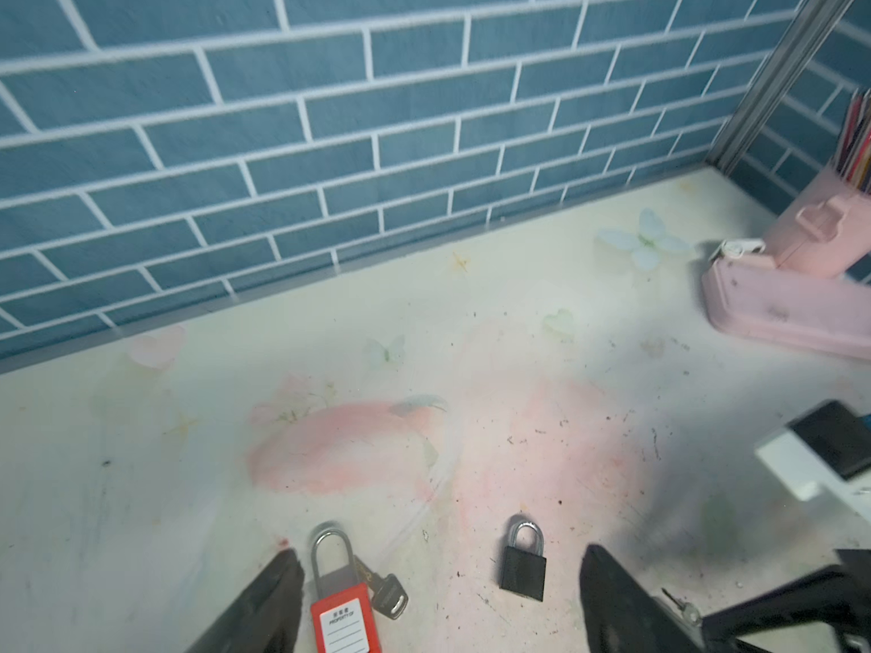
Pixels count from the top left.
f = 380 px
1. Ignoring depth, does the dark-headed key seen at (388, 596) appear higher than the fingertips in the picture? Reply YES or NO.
NO.
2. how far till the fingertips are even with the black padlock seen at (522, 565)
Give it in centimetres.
13.0 centimetres.
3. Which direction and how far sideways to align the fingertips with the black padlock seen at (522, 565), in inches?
Right: 2.7 inches.
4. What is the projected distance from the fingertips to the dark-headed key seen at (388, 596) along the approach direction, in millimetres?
117 millimetres.
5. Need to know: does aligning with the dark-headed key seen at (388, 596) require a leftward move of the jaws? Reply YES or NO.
YES.
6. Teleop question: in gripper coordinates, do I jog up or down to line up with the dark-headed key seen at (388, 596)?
Down.
